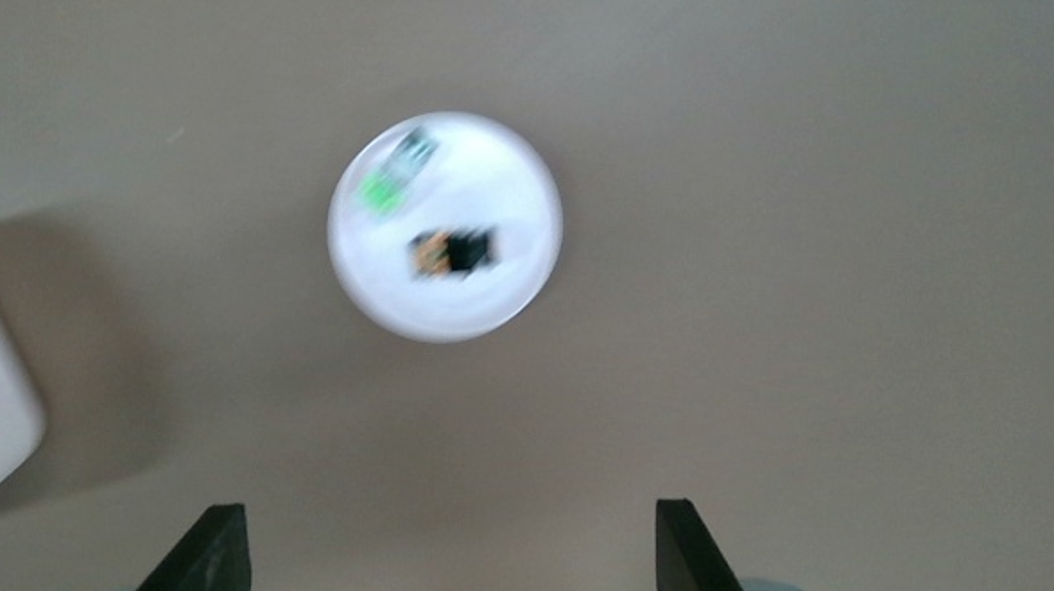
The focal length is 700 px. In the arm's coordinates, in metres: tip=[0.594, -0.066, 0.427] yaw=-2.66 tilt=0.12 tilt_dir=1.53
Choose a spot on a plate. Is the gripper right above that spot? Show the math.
Plate: at (504, 188)
Spot straight below the gripper: (509, 222)
Offset right in the picture ≈ -0.004 m
Offset up in the picture ≈ 0.028 m
Picture right, in the arm's axes = (cos(yaw), sin(yaw)) = (cos(-2.66), sin(-2.66)) = (-0.886, -0.463)
Picture up, in the arm's axes = (-sin(yaw), cos(yaw)) = (0.463, -0.886)
Move = offset right × picture right + offset up × picture up = -0.004 × (-0.886, -0.463) + 0.028 × (0.463, -0.886) = (0.017, -0.023) m
Target = tip + move = (0.594, -0.066) + (0.017, -0.023) = (0.611, -0.089) m
Length of the move = √(0.017² + (-0.023)²) = 0.029 m
Lined up (within 0.02 m)? 0.029 ≥ 0.02, so no
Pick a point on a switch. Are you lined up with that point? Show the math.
Switch: at (456, 248)
Spot straight below the gripper: (509, 222)
Offset right in the picture ≈ -0.044 m
Offset up in the picture ≈ -0.021 m
Picture right, in the arm's axes = (cos(yaw), sin(yaw)) = (cos(-2.66), sin(-2.66)) = (-0.886, -0.463)
Picture up, in the arm's axes = (-sin(yaw), cos(yaw)) = (0.463, -0.886)
Move = offset right × picture right + offset up × picture up = -0.044 × (-0.886, -0.463) + (-0.021) × (0.463, -0.886) = (0.029, 0.039) m
Target = tip + move = (0.594, -0.066) + (0.029, 0.039) = (0.623, -0.027) m
Length of the move = √(0.029² + 0.039²) = 0.049 m
Lined up (within 0.02 m)? 0.049 ≥ 0.02, so no
